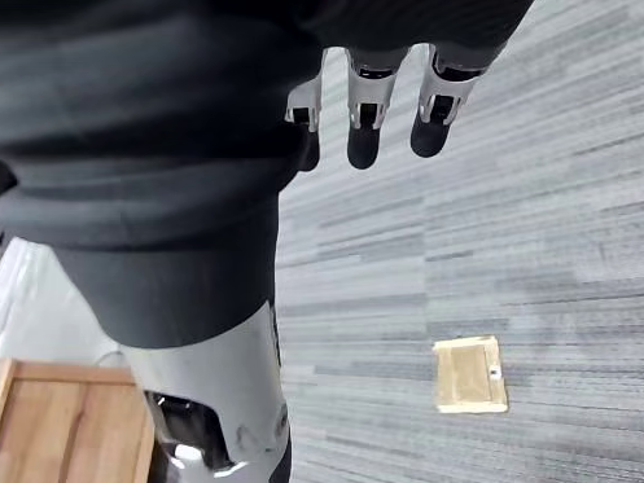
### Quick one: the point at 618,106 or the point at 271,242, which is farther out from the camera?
The point at 618,106

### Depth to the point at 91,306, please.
6.6 cm

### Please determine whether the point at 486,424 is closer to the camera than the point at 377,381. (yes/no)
Yes

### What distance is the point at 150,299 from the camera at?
6.0 cm

